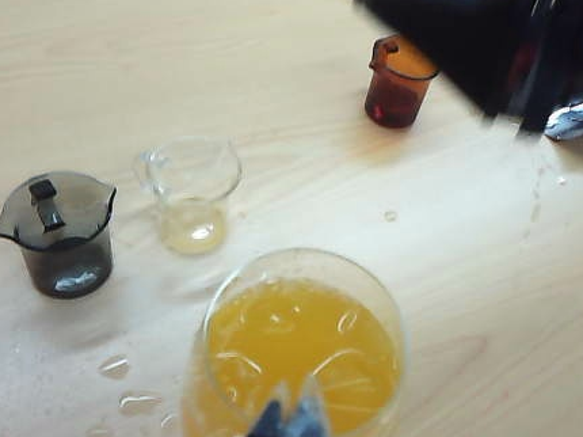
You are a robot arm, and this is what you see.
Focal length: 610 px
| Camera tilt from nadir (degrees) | 38 |
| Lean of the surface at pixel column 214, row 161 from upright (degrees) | 90 |
